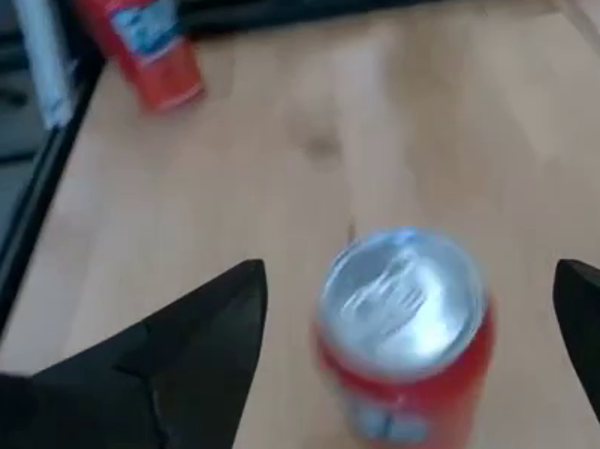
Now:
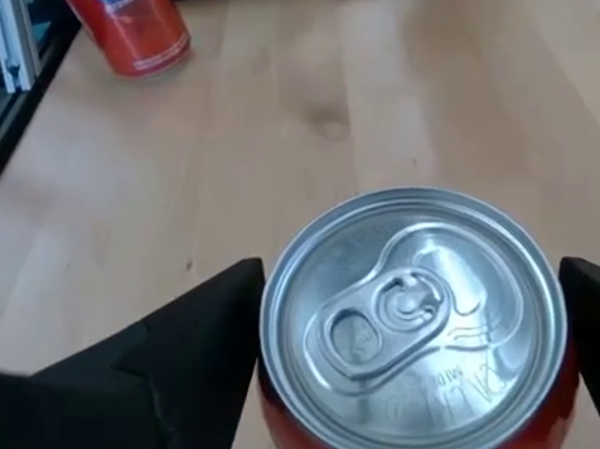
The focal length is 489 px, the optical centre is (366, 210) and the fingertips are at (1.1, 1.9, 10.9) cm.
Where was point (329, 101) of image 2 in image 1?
[324, 132]
